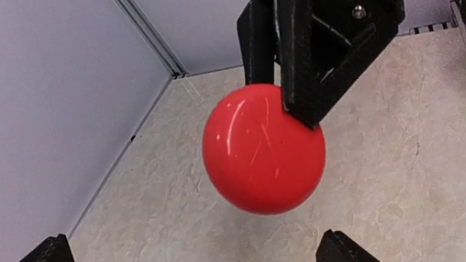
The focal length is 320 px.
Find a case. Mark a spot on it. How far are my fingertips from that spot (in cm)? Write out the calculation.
Where the fingertips would meet: at (193, 255), depth: about 9.4 cm
Case: at (263, 149), depth: about 11.3 cm
Forward = object depth - fingertip depth = 11.3 - 9.4 = 1.9 cm
Right of the fingertips: about 2.5 cm
Down from the fingertips: about -3.1 cm
Straight-line distance = sqrt(forward^2 + right^2 + down^2) = sqrt(1.9^2 + 2.5^2 + (-3.1)^2) = 4.4 cm
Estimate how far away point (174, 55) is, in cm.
92.8
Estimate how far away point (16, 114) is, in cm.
60.4
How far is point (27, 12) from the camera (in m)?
0.640
